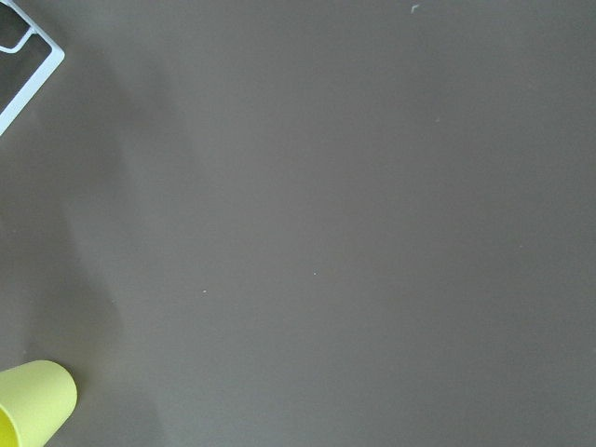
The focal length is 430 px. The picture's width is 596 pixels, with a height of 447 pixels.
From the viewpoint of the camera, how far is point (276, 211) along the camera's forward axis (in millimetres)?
338

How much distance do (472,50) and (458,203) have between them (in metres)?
0.112

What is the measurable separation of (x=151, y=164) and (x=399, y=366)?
0.826 ft

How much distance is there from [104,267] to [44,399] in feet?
0.346

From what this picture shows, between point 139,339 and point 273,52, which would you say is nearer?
point 273,52

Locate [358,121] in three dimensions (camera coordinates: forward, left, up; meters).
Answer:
(0.327, -0.046, 0.079)

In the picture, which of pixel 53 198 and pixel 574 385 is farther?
pixel 53 198

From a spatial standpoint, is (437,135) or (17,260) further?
(17,260)

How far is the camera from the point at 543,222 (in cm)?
32.0

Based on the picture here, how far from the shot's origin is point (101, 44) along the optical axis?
341 mm

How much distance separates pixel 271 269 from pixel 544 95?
24.0 cm

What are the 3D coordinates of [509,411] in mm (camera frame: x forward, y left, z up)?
(332, -163, -143)

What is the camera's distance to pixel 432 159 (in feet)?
1.064

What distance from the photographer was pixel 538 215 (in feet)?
1.051

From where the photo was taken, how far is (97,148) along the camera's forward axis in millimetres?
347

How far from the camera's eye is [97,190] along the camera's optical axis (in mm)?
349

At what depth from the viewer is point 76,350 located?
0.361 m

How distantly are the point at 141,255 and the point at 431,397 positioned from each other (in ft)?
0.839

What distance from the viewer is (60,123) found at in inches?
13.72

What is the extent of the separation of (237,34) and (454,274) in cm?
24.7

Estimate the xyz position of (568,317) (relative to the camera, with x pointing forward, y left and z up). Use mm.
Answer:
(324, -202, -68)
